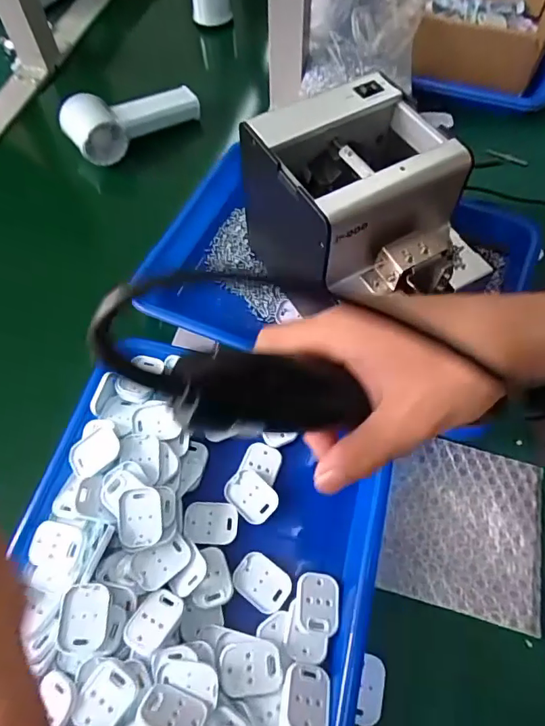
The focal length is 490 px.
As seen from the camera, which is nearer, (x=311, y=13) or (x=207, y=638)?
(x=207, y=638)

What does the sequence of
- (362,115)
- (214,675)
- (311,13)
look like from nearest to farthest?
(214,675) < (362,115) < (311,13)

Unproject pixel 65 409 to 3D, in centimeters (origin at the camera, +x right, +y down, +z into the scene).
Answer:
(-32.6, 7.4, 77.4)

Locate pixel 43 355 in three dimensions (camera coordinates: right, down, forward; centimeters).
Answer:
(-34.4, -1.2, 73.7)

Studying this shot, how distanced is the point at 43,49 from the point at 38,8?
0.137ft

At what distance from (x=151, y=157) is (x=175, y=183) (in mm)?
47

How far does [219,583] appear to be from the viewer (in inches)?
13.64

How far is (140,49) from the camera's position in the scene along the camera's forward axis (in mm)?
804

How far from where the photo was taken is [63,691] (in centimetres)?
29.9

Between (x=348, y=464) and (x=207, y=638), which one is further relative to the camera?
(x=207, y=638)

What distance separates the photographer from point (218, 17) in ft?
2.15

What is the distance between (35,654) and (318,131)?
1.321ft

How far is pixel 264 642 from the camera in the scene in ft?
1.06

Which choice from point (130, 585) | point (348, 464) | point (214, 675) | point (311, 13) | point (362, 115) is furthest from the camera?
point (311, 13)

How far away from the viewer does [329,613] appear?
33.5 centimetres

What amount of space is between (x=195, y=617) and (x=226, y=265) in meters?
0.31

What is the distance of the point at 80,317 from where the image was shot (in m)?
0.71

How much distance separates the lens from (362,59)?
563 millimetres

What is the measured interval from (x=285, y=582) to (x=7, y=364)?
0.58 meters

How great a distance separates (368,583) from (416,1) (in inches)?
23.76

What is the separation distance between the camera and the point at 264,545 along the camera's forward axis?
1.192 ft

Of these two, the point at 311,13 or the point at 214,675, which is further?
the point at 311,13

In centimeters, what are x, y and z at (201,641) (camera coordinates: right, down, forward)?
(-4.7, 18.4, 32.4)
